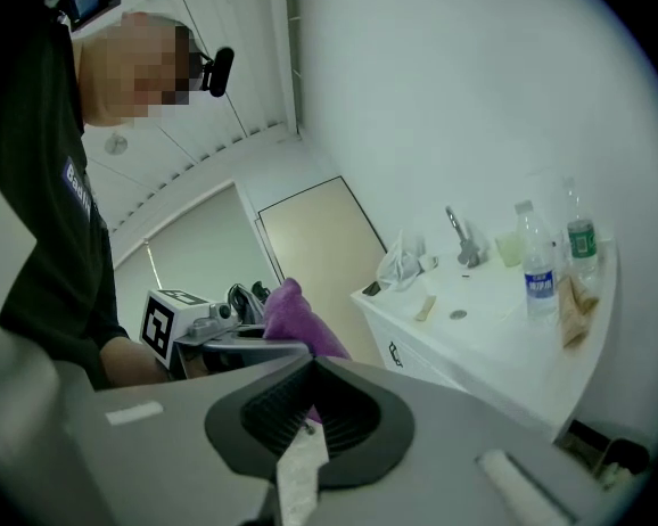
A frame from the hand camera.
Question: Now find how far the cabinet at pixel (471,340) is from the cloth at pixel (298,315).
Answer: 0.58 metres

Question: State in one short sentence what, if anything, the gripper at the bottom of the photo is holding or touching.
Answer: No object is clearly held by the gripper at the bottom of the photo.

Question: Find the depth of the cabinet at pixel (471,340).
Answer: 0.42 metres

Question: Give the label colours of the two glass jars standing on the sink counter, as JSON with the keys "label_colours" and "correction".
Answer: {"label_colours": ["blue", "green"], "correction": "They are clear plastic bottles, not glass jars."}

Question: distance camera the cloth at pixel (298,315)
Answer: 0.16 metres

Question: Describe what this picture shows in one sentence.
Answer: A tilted wide-angle view of a white-walled washroom shows a person in a dark shirt with a blurred face beside a device bearing a black-and-white square marker and a purple cloth, with a white sink counter holding bottles and other items on the right.

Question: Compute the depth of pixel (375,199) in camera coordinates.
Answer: 1.30 metres

